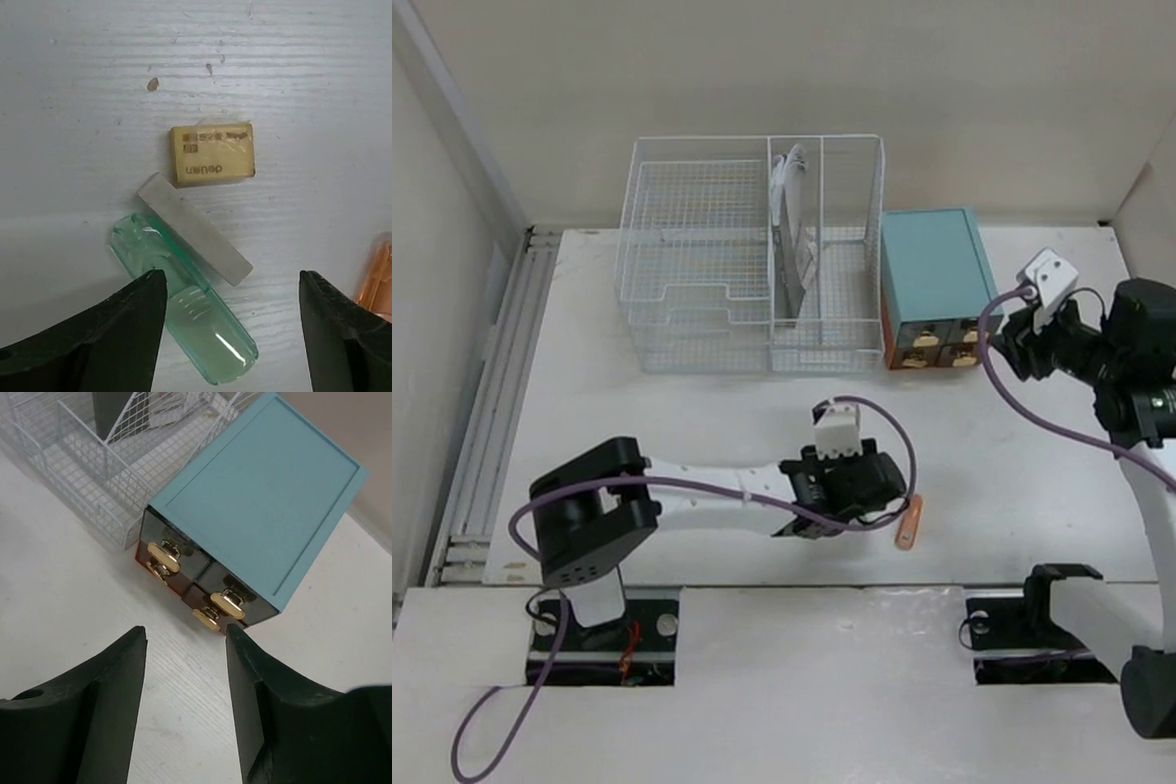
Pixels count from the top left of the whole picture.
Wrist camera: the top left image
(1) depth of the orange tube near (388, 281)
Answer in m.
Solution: Its depth is about 0.200 m.
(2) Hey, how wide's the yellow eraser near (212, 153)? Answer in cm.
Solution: I'd estimate 2.3 cm.
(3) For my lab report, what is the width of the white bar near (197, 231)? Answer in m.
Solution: Best guess: 0.012 m.
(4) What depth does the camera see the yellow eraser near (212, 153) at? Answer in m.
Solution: The depth is 0.164 m.
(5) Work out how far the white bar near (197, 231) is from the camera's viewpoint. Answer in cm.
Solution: 16.0 cm or so.
